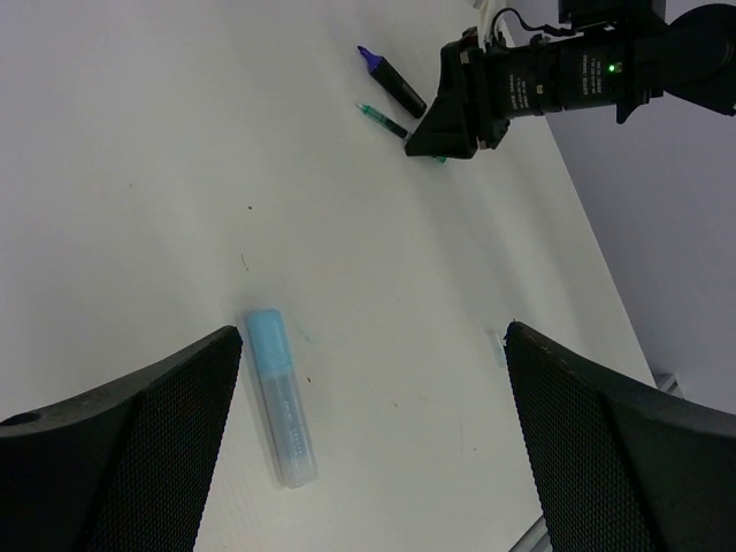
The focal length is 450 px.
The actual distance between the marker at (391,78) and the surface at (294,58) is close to 111 millimeters.
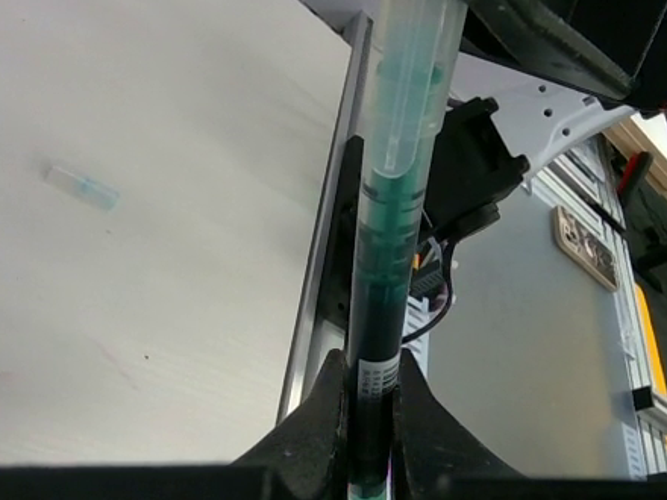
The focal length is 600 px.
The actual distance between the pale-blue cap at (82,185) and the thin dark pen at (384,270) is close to 316 millimeters.
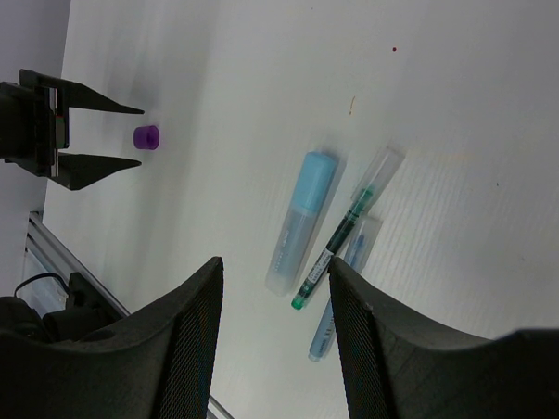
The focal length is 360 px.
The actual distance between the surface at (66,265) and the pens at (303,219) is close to 464 millimeters.
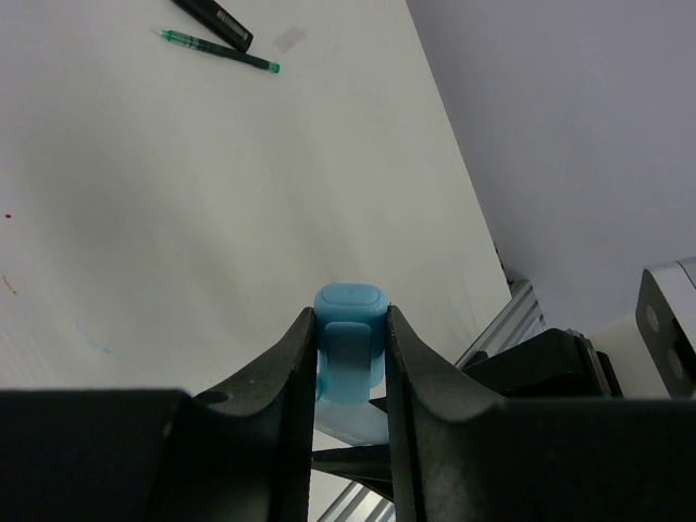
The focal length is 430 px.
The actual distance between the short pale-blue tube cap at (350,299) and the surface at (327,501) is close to 356 millimeters.
